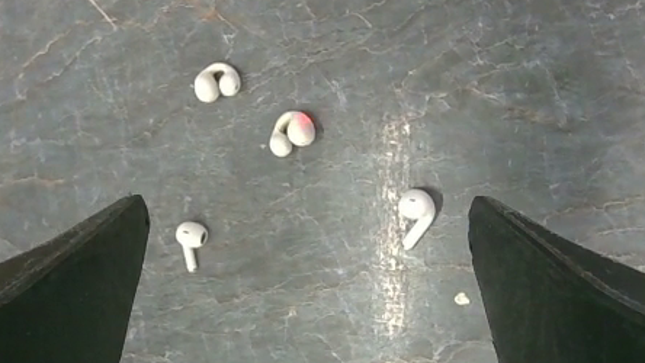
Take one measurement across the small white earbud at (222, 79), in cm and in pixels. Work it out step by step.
True size ≈ 2.7 cm
Edge pixels: (195, 87), (238, 75)
Size in pixels = √((238 − 195)² + (87 − 75)²) = 45 px
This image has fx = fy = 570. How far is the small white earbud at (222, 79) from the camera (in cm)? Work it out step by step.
Distance from the camera = focal length × true size ÷ size in pixels = 570 × 2.7 ÷ 45 = 34.2 cm
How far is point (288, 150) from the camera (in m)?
0.315
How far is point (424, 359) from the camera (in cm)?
29.0
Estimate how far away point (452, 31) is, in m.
0.280
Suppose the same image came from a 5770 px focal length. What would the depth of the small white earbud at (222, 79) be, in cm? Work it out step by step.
Distance from the camera = focal length × true size ÷ size in pixels = 5770 × 2.7 ÷ 45 = 346.2 cm
